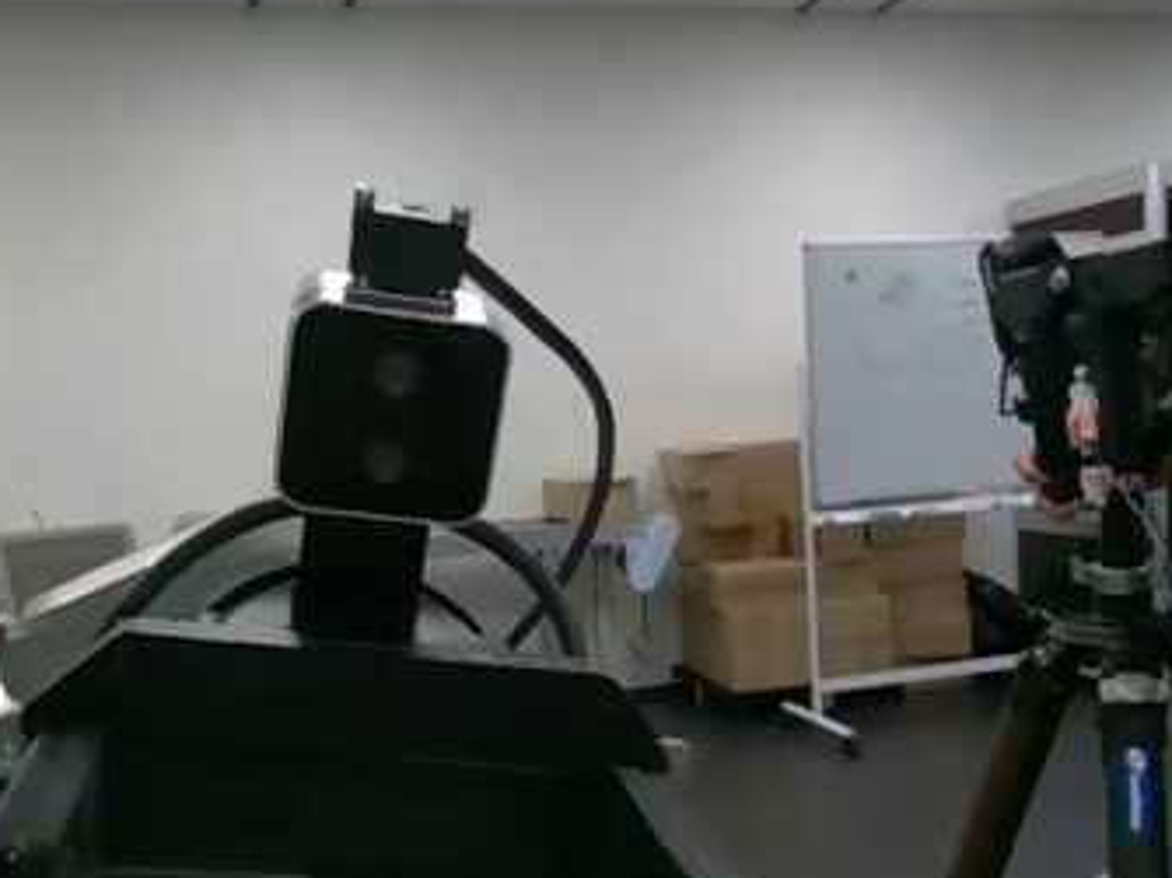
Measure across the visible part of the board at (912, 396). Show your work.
Real span ≈ 89.4 cm
Edge pixels: (905, 238), (918, 496)
Apparent span = √((918 − 905)² + (496 − 238)²) = 258 px
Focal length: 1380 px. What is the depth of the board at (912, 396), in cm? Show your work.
Distance = focal length × real span ÷ apparent span = 1380 × 89.4 ÷ 258 = 478.2 cm
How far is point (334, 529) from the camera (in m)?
0.279
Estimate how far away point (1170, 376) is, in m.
0.936
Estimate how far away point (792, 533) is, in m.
5.112
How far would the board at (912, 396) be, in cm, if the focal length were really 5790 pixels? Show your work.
Distance = focal length × real span ÷ apparent span = 5790 × 89.4 ÷ 258 = 2006.3 cm
